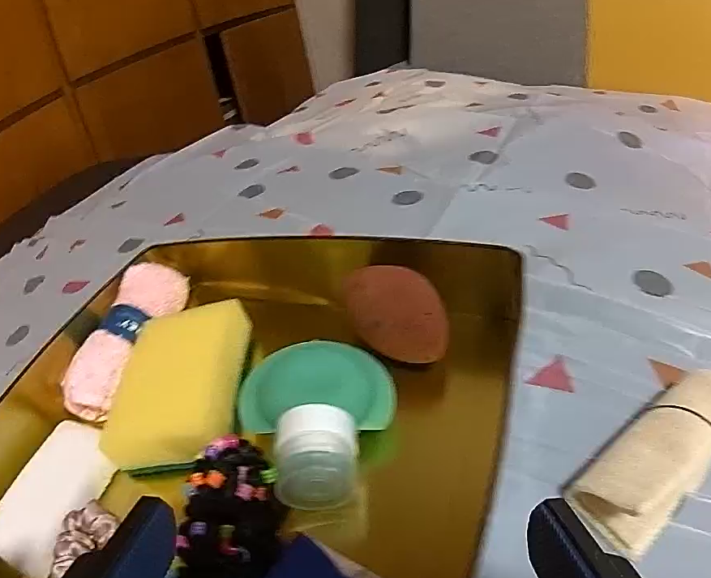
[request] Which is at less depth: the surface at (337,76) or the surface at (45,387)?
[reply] Looks like the surface at (45,387).
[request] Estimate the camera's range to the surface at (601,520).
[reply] The depth is 0.179 m.
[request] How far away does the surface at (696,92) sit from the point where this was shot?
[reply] I'd say 0.674 m.
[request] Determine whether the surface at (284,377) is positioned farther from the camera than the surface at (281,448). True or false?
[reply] True.
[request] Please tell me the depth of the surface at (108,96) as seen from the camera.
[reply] About 0.943 m from the camera.
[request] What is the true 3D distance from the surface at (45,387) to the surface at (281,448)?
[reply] Close to 0.188 m.
